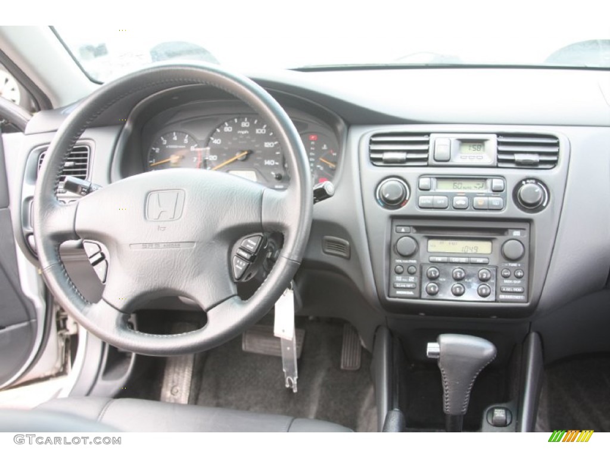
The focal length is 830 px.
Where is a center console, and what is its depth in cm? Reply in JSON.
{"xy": [462, 217], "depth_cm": 120.9}
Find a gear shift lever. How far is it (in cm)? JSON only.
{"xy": [459, 371], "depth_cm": 112.4}
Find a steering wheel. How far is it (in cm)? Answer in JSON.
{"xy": [177, 228], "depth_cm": 106.6}
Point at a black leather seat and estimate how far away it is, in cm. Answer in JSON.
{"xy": [180, 417], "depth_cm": 116.5}
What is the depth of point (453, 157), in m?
1.219
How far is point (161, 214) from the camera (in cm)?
107.3
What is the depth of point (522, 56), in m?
1.358
